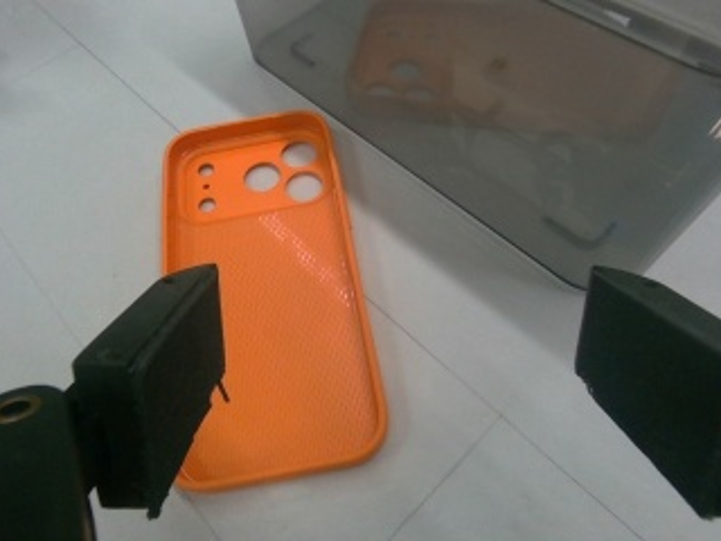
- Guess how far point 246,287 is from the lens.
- 0.195m
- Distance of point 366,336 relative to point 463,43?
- 0.102m
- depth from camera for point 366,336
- 0.179m
